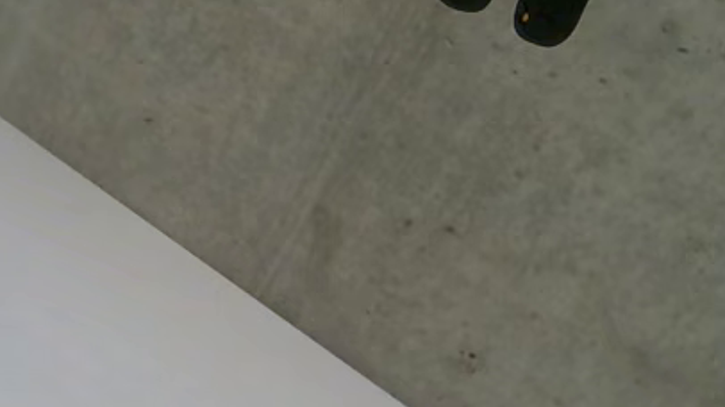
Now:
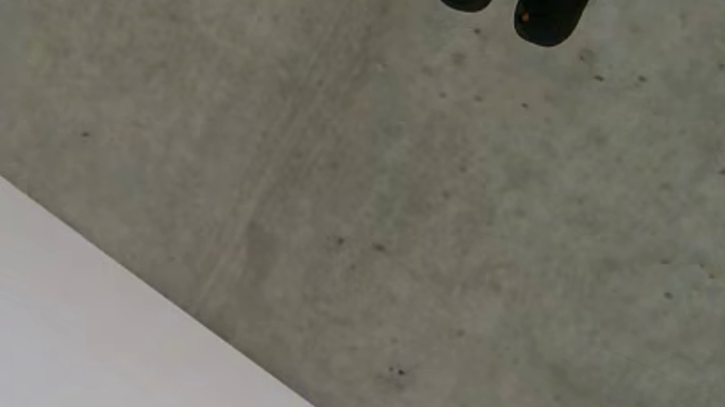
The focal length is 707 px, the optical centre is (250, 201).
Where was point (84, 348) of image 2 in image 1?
[157, 330]
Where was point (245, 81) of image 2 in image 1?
[309, 62]
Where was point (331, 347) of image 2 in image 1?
[399, 330]
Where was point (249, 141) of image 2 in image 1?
[313, 124]
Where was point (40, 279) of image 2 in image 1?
[109, 262]
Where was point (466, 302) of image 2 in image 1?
[541, 284]
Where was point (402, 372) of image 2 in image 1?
[474, 355]
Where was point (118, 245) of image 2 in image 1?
[182, 229]
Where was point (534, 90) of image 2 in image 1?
[612, 64]
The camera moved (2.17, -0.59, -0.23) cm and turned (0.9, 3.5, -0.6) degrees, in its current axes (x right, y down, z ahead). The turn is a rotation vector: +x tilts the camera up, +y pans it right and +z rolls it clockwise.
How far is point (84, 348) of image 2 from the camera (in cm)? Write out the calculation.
In image 1: (157, 330)
Lens distortion: small
With the camera's turn undone = (157, 330) rotated by (-0.9, -3.5, 0.6) degrees = (111, 342)
Shift in x = 111 - 84 = 27 px
Pixels from centre = 111 - 250 = -139 px
Depth = (focal length · move right - pixels from centre · move ahead) / shift = (707 · 2.17 - (-139) · (-0.23)) / 27 = (1534.19 - 31.97) / 27 = 1502.22 / 27 = 55.6 cm
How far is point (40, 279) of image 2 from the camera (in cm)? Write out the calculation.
In image 1: (109, 262)
Lens distortion: small
With the camera's turn undone = (109, 262) rotated by (-0.9, -3.5, 0.6) degrees = (63, 272)
Shift in x = 63 - 40 = 23 px
Pixels from centre = 63 - 250 = -187 px
Depth = (focal length · move right - pixels from centre · move ahead) / shift = (707 · 2.17 - (-187) · (-0.23)) / 23 = (1534.19 - 43.01) / 23 = 1491.18 / 23 = 64.8 cm
